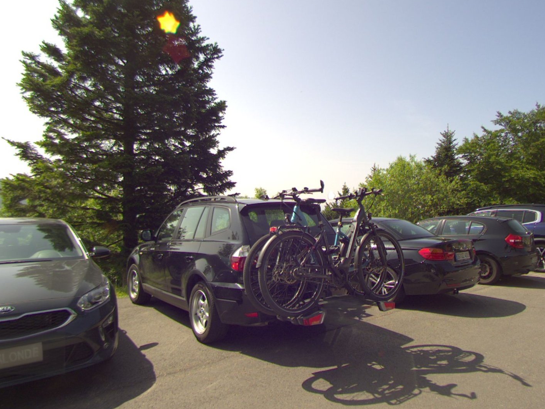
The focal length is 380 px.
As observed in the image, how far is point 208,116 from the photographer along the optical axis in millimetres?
12417

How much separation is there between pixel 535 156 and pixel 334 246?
2978cm

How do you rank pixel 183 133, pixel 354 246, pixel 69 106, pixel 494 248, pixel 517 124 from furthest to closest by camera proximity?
pixel 517 124, pixel 183 133, pixel 69 106, pixel 494 248, pixel 354 246

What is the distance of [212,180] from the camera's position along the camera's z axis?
1247cm

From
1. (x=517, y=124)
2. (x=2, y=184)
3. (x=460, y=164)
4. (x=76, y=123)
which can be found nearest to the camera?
(x=2, y=184)

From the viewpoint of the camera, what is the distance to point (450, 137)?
3018 cm

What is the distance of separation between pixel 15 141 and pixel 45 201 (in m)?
2.05

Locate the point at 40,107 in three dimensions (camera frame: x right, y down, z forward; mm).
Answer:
(-6153, -2467, 10280)

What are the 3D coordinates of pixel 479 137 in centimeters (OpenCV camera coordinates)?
(1570, -490, 2886)

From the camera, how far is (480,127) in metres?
29.1

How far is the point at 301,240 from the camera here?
3.64m

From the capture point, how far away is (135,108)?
404 inches

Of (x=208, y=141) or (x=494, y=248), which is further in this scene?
(x=208, y=141)

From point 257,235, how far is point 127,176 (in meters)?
7.19

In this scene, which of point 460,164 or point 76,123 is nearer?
point 76,123

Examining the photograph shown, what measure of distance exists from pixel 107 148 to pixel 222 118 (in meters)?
3.91

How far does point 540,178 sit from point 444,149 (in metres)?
6.63

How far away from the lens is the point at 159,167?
30.9 feet

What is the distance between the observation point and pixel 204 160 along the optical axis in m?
11.8

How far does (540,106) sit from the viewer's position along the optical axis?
93.4 ft

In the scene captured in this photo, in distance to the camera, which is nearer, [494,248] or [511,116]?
[494,248]

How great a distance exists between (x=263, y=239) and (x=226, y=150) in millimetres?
9164

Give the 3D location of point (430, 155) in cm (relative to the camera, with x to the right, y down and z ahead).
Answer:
(1277, -378, 3083)
